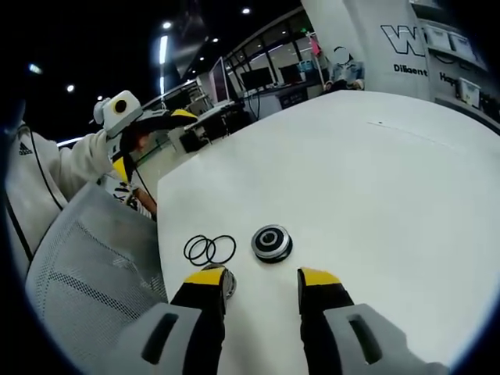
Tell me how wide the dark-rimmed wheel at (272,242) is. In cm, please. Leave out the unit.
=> 4.1
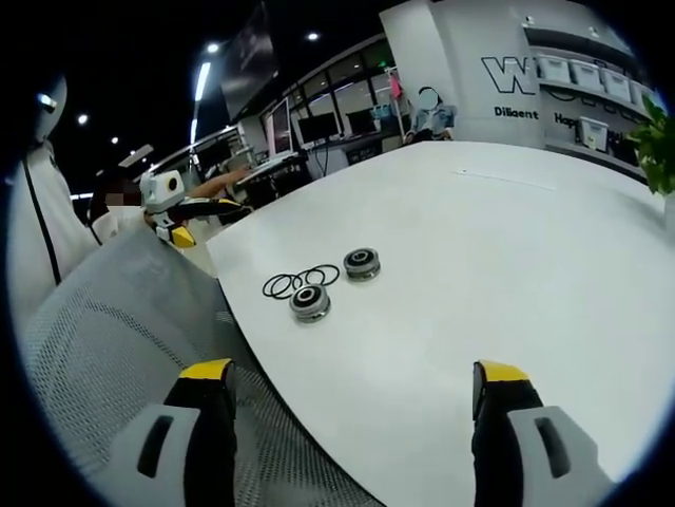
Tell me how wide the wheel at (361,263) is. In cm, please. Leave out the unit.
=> 3.9
